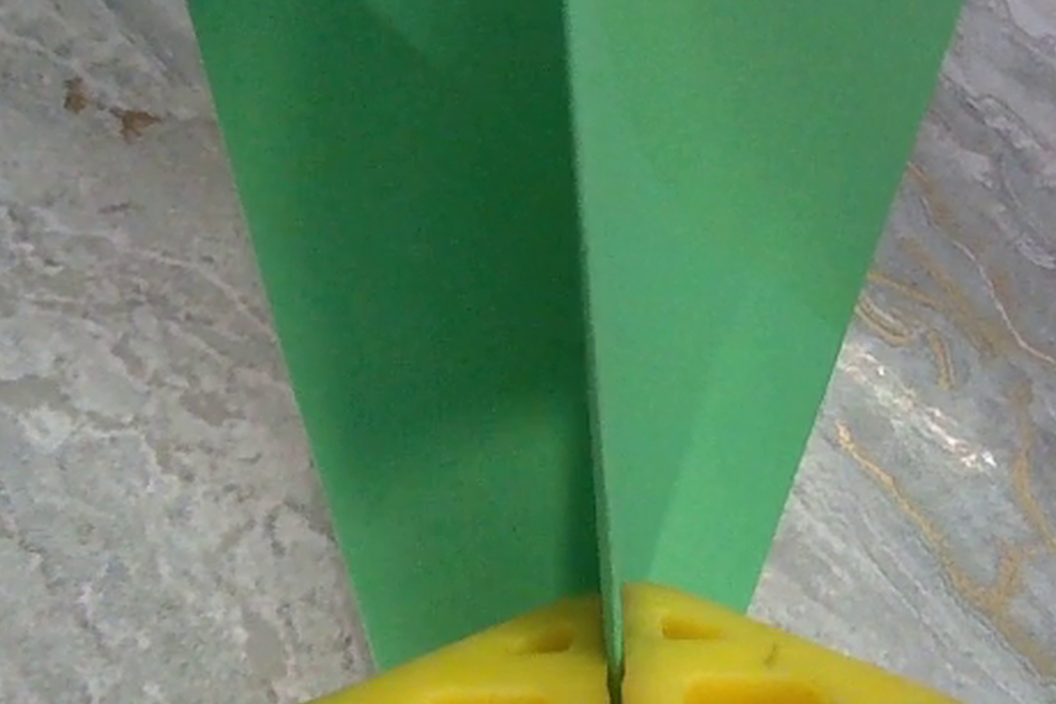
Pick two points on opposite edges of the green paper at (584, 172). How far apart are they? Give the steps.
Physical size ≈ 10.1 cm
Edges: (252, 227), (920, 117)
Size in pixels = √((920 − 252)² + (227 − 117)²) = 677 px
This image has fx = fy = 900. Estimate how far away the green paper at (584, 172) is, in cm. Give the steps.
Distance = focal length × physical size / size in pixels = 900 × 10.1 / 677 = 13.4 cm
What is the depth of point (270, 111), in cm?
11.5
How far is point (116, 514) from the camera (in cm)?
9.8
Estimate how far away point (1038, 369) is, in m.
0.134
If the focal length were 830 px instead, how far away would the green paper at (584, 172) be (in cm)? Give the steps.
Distance = focal length × physical size / size in pixels = 830 × 10.1 / 677 = 12.4 cm
